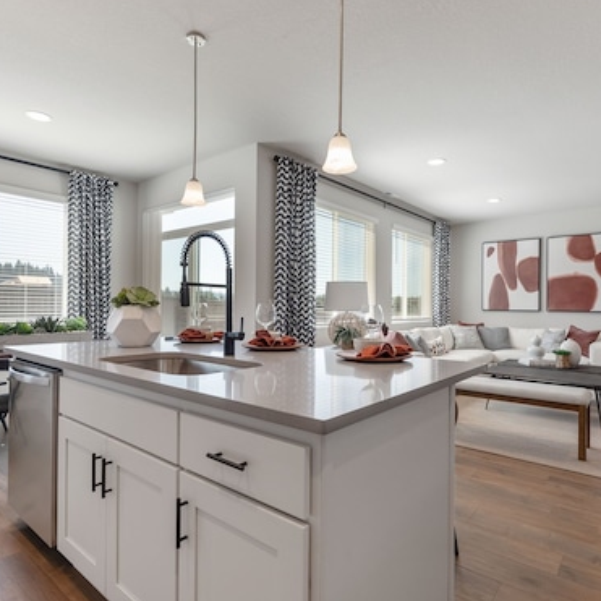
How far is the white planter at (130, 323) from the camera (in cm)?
212.7
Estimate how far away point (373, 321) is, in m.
2.19
